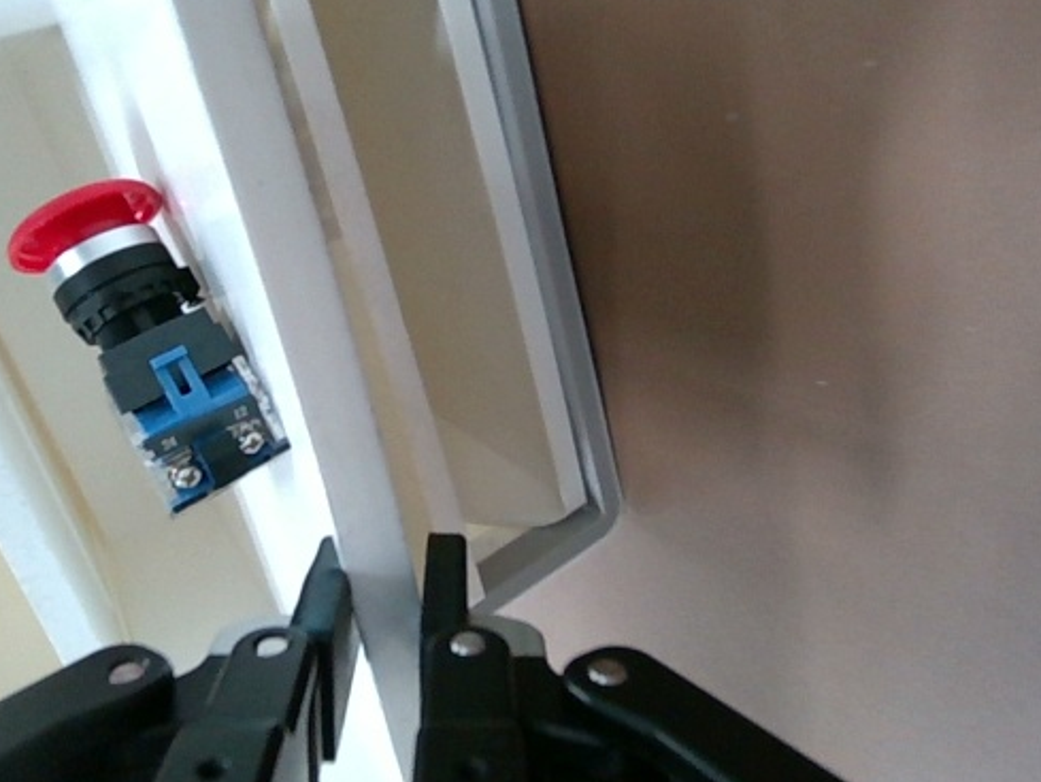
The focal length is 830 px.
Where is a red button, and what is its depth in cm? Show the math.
Location: (107, 205)
Endpoints: (8, 254), (150, 186)
Size in pixels = √((150 - 8)² + (254 - 186)²) = 157 px
Actual size ≈ 3.4 cm
Distance from the camera = focal length × actual size / size in pixels = 830 × 3.4 / 157 = 18.0 cm
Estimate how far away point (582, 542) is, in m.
0.370
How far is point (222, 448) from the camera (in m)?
0.166
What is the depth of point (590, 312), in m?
0.339
